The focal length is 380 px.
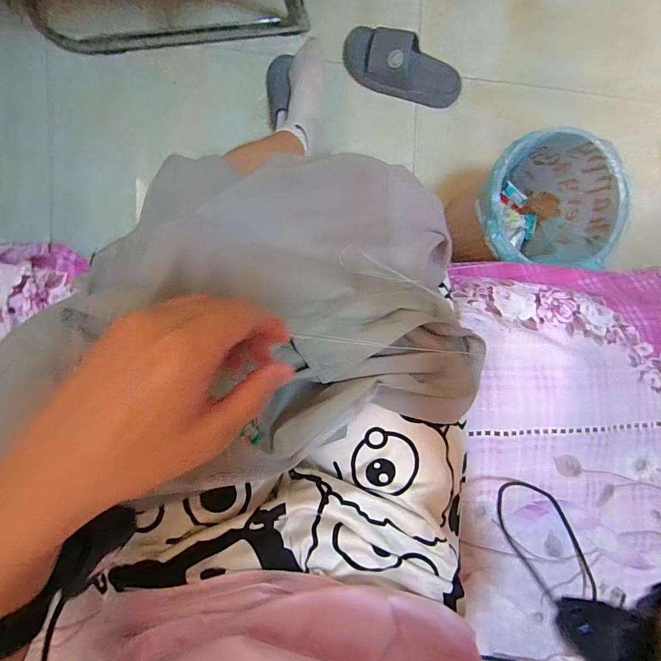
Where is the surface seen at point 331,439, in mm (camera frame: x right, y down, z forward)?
(1, 108, 376)

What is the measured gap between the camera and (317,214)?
342 millimetres

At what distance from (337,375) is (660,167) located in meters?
1.159

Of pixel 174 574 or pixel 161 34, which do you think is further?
pixel 161 34

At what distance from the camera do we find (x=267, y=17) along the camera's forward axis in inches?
30.77

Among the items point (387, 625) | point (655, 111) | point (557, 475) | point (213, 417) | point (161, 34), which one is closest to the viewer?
point (213, 417)

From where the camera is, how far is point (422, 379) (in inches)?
13.33

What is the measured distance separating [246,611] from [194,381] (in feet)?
0.763

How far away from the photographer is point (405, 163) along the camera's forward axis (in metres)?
0.887

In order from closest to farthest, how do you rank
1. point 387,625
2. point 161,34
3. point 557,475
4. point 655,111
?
point 387,625
point 557,475
point 161,34
point 655,111

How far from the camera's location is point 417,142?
901 mm

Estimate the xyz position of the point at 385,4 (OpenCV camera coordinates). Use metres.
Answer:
(0.120, -0.709, 0.824)

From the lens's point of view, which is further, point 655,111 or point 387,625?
point 655,111

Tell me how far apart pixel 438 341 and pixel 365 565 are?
21.0cm

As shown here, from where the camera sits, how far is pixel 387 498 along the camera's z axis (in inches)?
13.67

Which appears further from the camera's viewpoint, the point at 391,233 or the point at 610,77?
the point at 610,77

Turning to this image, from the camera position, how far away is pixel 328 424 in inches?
13.31

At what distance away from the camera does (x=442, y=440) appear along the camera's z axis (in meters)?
0.369

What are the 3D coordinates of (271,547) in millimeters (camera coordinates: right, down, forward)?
(-53, 194, 339)

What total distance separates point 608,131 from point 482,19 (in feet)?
1.416

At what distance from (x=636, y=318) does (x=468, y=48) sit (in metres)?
0.758

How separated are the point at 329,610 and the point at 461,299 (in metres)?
0.370

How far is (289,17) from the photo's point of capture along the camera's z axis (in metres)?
0.787
